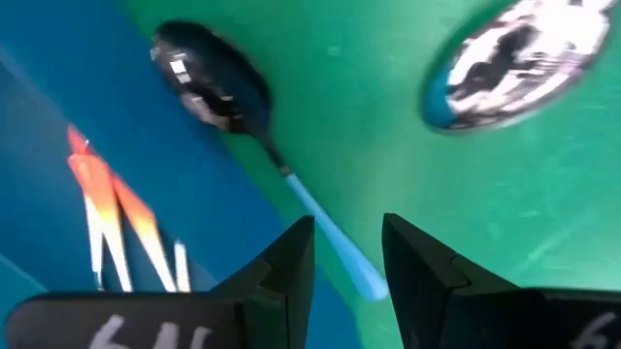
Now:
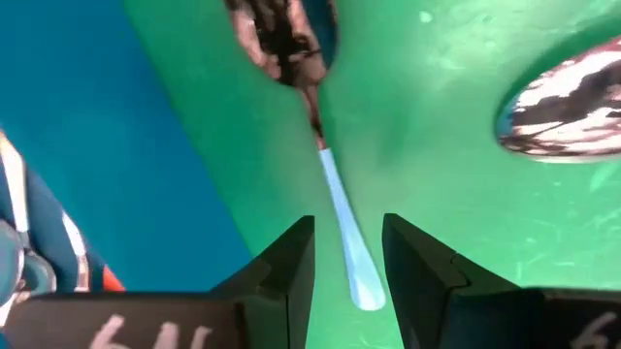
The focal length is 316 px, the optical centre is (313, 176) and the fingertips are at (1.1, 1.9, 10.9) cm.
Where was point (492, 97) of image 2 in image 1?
[413, 86]
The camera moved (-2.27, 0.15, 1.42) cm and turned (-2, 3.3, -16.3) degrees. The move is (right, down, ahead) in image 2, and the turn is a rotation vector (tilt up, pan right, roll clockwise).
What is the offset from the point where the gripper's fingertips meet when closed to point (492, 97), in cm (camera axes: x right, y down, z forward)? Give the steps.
In image 1: (413, 86)
Lens distortion: small
With the camera's turn undone = (413, 86) rotated by (2, -3.3, 16.3) degrees = (417, 105)
Shift in x = 417 − 492 = -75 px
Pixels from centre = 417 − 313 = 104 px
Depth = (focal length × move right − pixels from centre × move ahead) / shift = (316 × (-2.27) − 104 × 1.42) / (-75) = (-717.32 − 147.68) / (-75) = -865 / (-75) = 11.5 cm
Right of the camera = (x − centre x) × depth / focal length = (492 − 313) × 11.5 / 316 = 6.5 cm
Down from the camera = (y − centre y) × depth / focal length = (97 − 176) × 11.5 / 316 = -2.9 cm
Offset = (right, down, depth) − fingertips = (6.5, -2.9, 11.5) − (1.1, 1.9, 10.9) = (5.4, -4.8, 0.6) cm
Between the fingers? no
